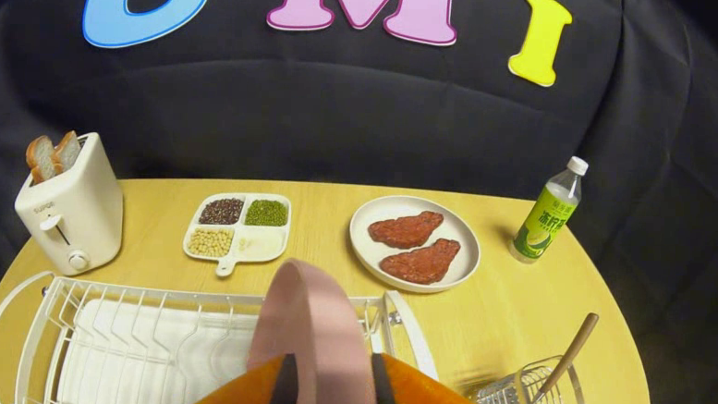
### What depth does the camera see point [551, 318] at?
approximately 35.7cm

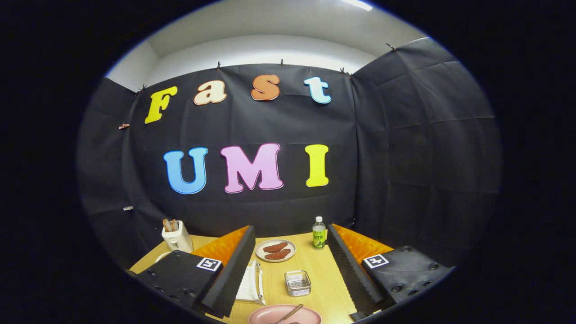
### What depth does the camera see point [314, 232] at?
approximately 60.0cm

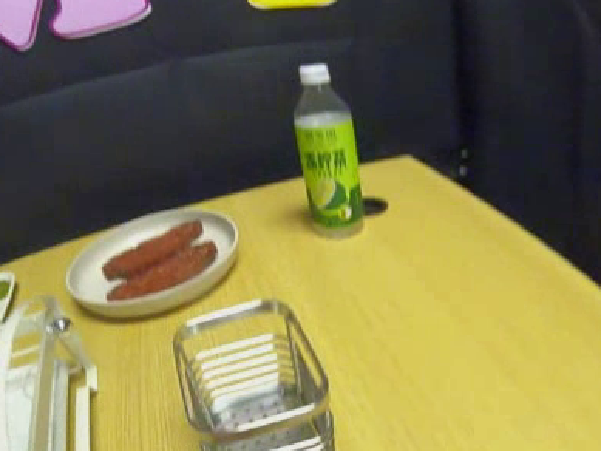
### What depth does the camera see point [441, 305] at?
approximately 43.7cm

